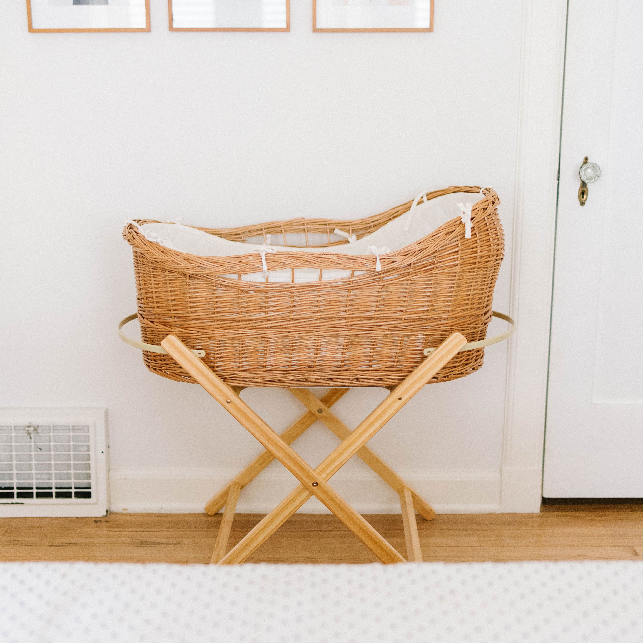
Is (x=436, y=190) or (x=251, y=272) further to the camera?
(x=436, y=190)

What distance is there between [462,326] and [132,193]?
97 cm

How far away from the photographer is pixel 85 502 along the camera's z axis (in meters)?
1.66

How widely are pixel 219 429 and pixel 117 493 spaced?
14.2 inches

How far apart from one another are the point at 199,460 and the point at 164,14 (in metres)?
1.23

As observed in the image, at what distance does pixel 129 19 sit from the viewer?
4.84ft

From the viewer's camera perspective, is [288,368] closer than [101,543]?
Yes

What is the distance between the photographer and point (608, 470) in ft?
5.52

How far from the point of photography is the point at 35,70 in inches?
59.6

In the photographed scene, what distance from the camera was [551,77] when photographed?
1.49 m

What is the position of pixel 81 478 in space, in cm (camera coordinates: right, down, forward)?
(-71, 46, 169)

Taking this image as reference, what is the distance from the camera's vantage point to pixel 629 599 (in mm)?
514

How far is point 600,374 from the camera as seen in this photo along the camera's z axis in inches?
64.8

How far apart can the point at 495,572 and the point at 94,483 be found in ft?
4.63

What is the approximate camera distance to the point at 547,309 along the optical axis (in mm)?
1604

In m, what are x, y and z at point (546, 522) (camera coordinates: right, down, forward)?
(0.64, 0.57, 1.62)

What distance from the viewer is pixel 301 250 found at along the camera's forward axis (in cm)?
142

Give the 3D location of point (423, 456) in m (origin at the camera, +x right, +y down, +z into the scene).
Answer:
(0.30, 0.40, 1.68)

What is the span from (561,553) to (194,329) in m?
1.10

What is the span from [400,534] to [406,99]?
118 cm
